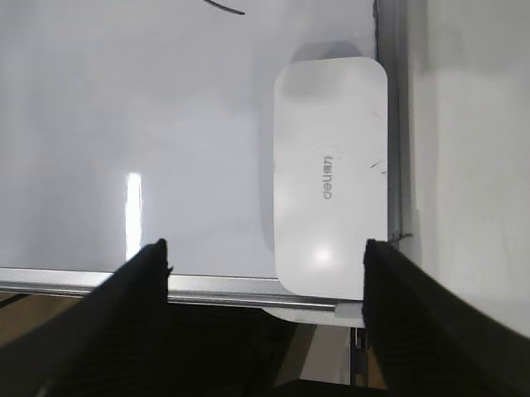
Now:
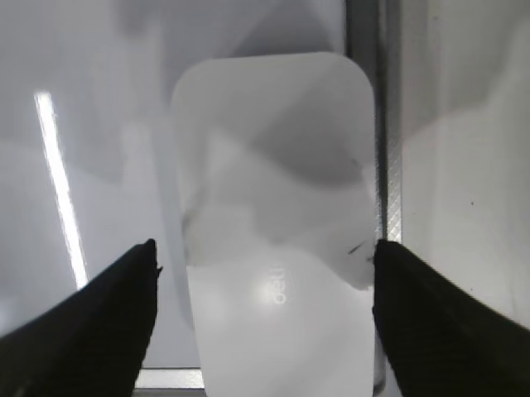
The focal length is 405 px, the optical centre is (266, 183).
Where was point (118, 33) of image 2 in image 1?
[247, 58]
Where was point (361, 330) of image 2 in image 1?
[379, 222]
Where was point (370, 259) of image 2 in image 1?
[384, 172]
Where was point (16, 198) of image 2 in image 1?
[173, 153]
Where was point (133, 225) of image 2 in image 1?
[240, 172]
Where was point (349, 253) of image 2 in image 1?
[371, 167]
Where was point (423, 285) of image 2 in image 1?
on the gripper
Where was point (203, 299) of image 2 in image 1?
[281, 198]
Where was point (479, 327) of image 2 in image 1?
on the gripper
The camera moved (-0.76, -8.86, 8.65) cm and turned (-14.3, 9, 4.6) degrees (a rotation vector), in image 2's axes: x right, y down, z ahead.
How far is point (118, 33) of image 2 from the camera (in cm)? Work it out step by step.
Match in image 1: (247, 58)
Lens distortion: small
Corrected for the turn = (247, 58) rotated by (14.3, -9, -4.6) degrees = (160, -64)
Disparity in y = -64 - 33 = -97 px
Pixels from centre = -64 - 183 = -247 px
Depth = (focal length * move down - pixels from centre * move ahead) / disparity = (405 * (-8.86) - (-247) * 8.65) / (-97) = (-3588.3 - (-2136.55)) / (-97) = -1451.75 / (-97) = 15.0 cm
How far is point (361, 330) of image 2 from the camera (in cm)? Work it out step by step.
Match in image 1: (379, 222)
Lens distortion: small
Corrected for the turn = (379, 222) rotated by (14.3, -9, -4.6) degrees = (312, 114)
Disparity in y = 114 - 330 = -216 px
Pixels from centre = 114 - 183 = -69 px
Depth = (focal length * move down - pixels from centre * move ahead) / disparity = (405 * (-8.86) - (-69) * 8.65) / (-216) = (-3588.3 - (-596.85)) / (-216) = -2991.45 / (-216) = 13.8 cm
